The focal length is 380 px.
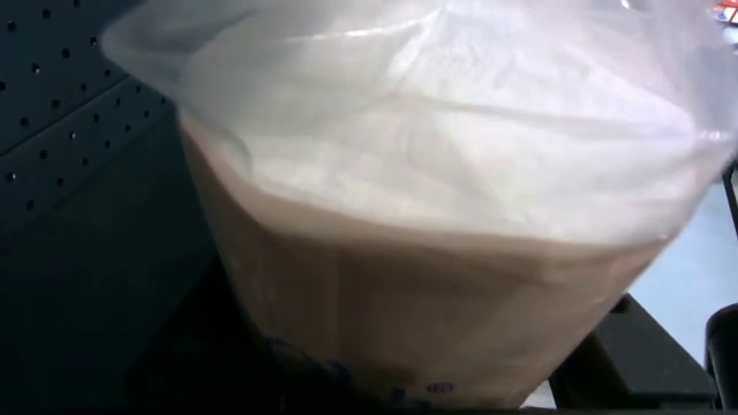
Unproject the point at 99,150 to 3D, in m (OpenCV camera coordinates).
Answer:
(-0.210, -0.052, 0.296)

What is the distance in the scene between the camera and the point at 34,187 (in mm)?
254

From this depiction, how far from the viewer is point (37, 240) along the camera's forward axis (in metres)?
0.258

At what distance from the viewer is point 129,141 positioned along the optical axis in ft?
1.058

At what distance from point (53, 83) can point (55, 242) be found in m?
0.108

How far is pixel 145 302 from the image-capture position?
248 mm

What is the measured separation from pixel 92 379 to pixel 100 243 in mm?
98

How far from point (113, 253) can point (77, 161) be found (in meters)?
0.079

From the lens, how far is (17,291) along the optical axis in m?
0.235

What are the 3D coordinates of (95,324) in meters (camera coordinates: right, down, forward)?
(-0.167, 0.067, 0.232)

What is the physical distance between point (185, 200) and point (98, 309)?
10.0 cm

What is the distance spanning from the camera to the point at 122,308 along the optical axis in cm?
24.3

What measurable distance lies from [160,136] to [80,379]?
21.4cm

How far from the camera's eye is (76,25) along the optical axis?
26.1cm

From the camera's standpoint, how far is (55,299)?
0.237 metres

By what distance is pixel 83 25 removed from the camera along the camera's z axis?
26.5cm

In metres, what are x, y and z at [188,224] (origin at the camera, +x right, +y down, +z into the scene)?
(-0.137, 0.007, 0.292)

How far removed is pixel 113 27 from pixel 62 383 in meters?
0.239
